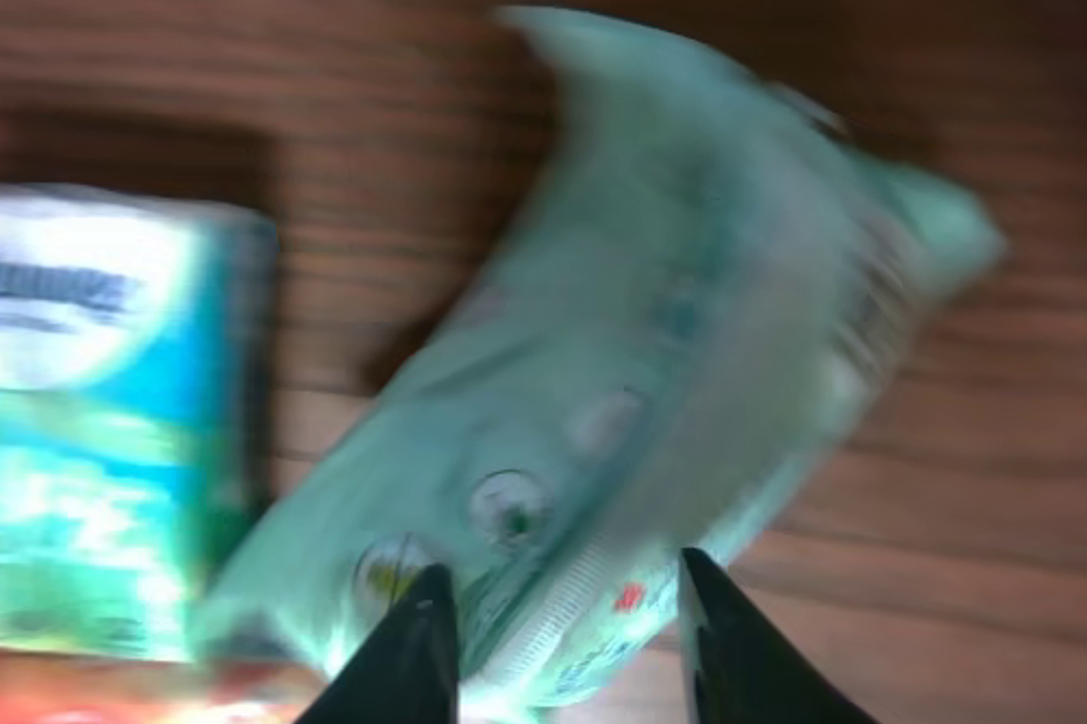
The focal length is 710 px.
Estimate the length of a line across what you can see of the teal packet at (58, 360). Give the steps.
Real size ≈ 7.4 cm
Opposite edges: (42, 648), (68, 188)
Size in pixels = √((68 − 42)² + (648 − 188)²) = 461 px
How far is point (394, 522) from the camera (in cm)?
10.4
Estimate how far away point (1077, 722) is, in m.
0.147
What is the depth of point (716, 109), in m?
0.116
